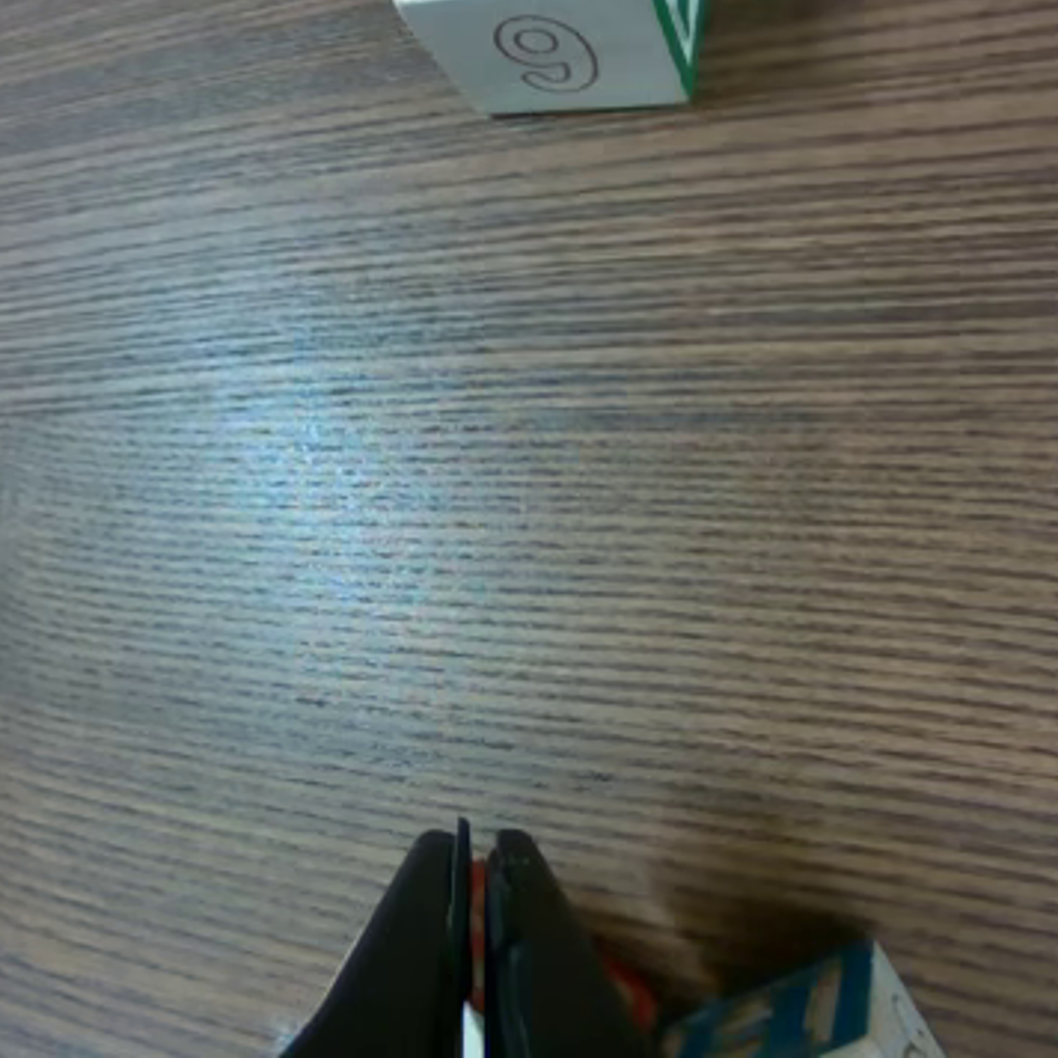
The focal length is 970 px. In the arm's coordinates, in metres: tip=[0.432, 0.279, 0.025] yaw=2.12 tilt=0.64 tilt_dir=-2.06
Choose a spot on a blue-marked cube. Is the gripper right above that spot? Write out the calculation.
Blue-marked cube: pixel (818, 1014)
Where the gripper would land: (568, 815)
Offset right in the image ≈ 0.031 m
Offset up in the image ≈ -0.014 m
Image right, in the arm's axes = (cos(yaw), sin(yaw)) = (cos(2.12), sin(2.12)) = (-0.522, 0.853)
Image up, in the arm's axes = (-sin(yaw), cos(yaw)) = (-0.853, -0.522)
Move = offset right × image right + offset up × image up = 0.031 × (-0.522, 0.853) + (-0.014) × (-0.853, -0.522) = (-0.004, 0.034) m
New position = tip + move = (0.432, 0.279) + (-0.004, 0.034) = (0.428, 0.313) m
Length of the move = √((-0.004)² + 0.034²) = 0.034 m
Lined up (within 0.02 m)? 0.034 ≥ 0.02, so no
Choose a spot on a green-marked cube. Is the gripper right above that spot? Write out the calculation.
Green-marked cube: pixel (560, 43)
Where the gripper would land: (568, 815)
Offset right in the image ≈ 0.006 m
Offset up in the image ≈ 0.094 m
Image right, in the arm's axes = (cos(yaw), sin(yaw)) = (cos(2.12), sin(2.12)) = (-0.522, 0.853)
Image up, in the arm's axes = (-sin(yaw), cos(yaw)) = (-0.853, -0.522)
Move = offset right × image right + offset up × image up = 0.006 × (-0.522, 0.853) + 0.094 × (-0.853, -0.522) = (-0.083, -0.044) m
New position = tip + move = (0.432, 0.279) + (-0.083, -0.044) = (0.349, 0.235) m
Length of the move = √((-0.083)² + (-0.044)²) = 0.094 m
Lined up (within 0.02 m)? 0.094 ≥ 0.02, so no
